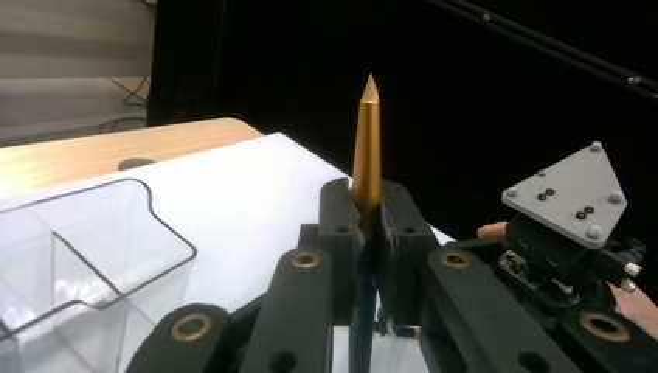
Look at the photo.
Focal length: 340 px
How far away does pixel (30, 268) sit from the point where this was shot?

Estimated at 171 mm.

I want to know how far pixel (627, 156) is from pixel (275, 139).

roughly 978 mm

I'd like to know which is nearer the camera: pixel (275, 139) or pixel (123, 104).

Pixel (275, 139) is in front.

